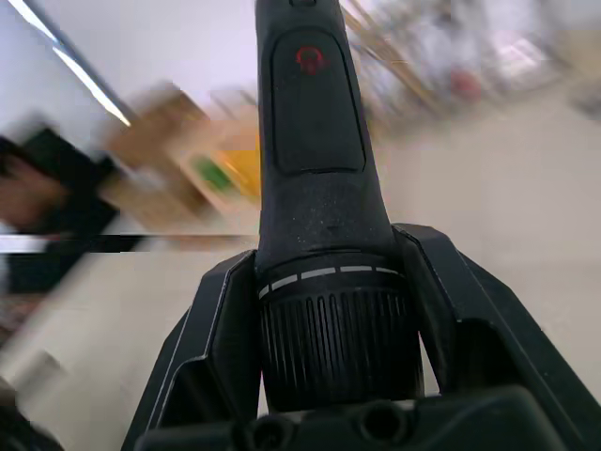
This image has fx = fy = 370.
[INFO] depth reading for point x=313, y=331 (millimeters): 72
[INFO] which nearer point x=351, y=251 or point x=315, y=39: point x=351, y=251
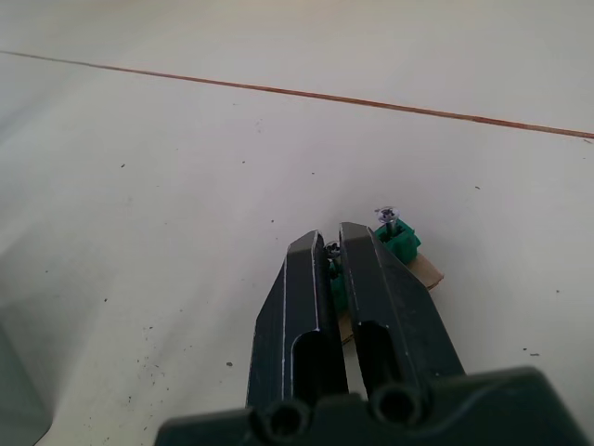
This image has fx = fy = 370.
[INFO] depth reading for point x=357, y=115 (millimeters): 168
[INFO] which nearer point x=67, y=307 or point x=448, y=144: point x=67, y=307
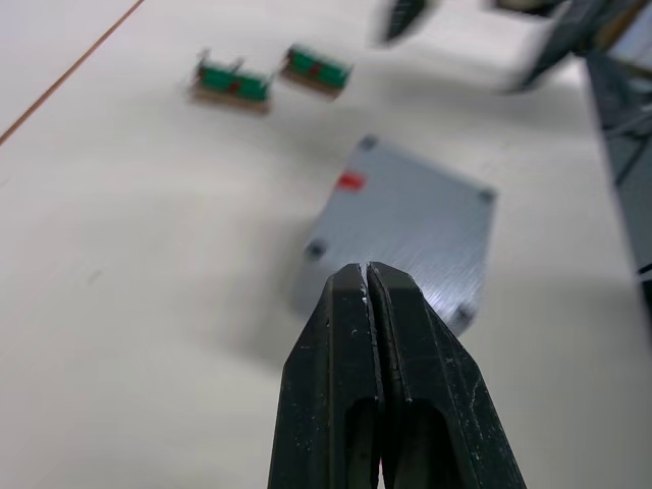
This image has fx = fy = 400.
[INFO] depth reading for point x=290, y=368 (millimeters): 64
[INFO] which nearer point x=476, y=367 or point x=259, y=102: point x=476, y=367
